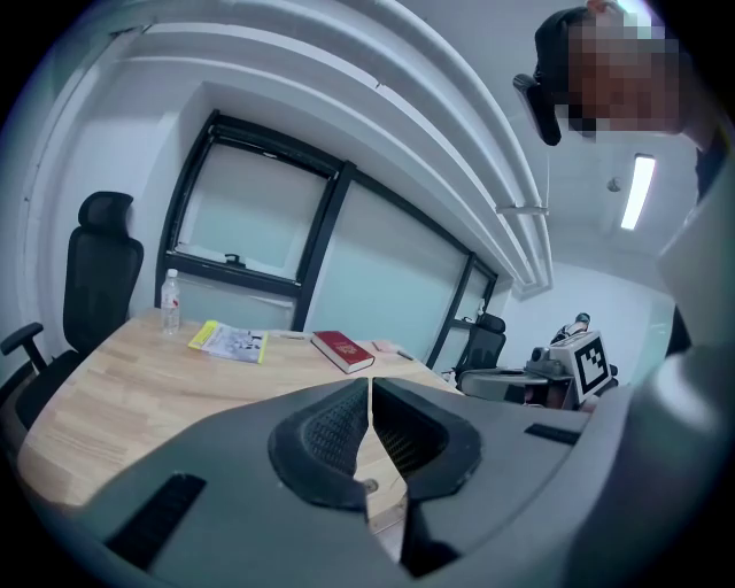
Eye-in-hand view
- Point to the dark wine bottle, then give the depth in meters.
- I don't see the dark wine bottle anywhere in the frame.
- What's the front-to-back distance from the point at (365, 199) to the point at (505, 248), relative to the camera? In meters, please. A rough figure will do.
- 0.6 meters
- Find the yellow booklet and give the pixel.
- (229, 339)
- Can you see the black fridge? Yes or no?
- No
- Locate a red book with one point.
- (341, 351)
